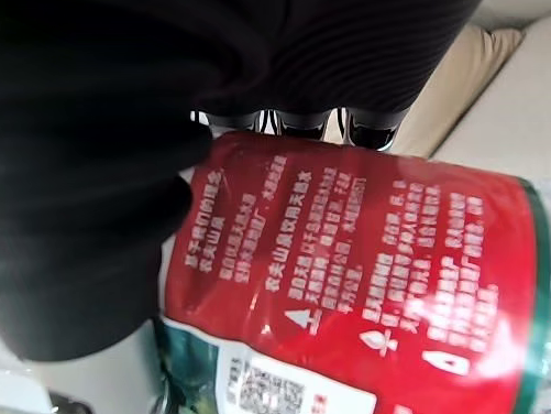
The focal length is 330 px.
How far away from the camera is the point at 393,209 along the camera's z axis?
2.97 inches

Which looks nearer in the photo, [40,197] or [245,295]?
[40,197]

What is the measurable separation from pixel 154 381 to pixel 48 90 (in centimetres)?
6.5

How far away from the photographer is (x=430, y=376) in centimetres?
6.3

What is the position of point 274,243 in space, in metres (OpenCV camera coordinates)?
(0.000, 0.008, 0.074)

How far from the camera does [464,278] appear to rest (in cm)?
6.8

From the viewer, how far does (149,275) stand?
0.221 ft

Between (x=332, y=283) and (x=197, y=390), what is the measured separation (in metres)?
0.041

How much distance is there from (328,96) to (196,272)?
0.162 feet

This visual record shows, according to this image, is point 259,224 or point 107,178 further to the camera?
point 259,224

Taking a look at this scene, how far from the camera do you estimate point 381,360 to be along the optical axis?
0.212 ft

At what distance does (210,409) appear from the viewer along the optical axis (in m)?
0.077

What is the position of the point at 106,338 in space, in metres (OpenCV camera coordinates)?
(-0.033, 0.025, 0.063)

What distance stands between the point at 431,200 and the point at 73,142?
7.0 centimetres

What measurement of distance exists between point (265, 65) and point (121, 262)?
0.044m

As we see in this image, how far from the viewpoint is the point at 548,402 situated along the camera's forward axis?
0.060 metres

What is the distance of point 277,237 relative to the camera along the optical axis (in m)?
0.074

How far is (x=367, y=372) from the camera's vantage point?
0.064m

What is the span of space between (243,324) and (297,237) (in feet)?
0.073

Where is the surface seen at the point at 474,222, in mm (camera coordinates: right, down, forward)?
(43, 4, 72)
